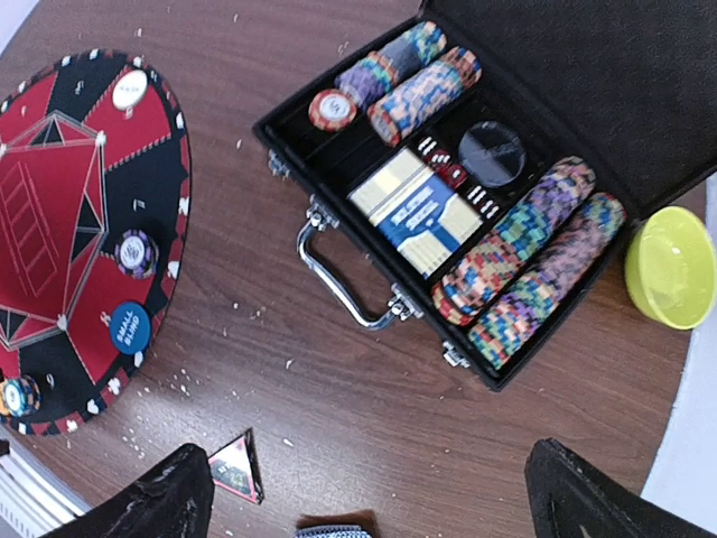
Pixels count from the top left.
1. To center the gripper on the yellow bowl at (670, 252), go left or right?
right
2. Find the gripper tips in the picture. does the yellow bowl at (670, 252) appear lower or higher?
higher
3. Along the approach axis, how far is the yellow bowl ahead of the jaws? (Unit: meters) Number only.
0.218
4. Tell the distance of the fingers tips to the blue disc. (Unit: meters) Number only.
0.301
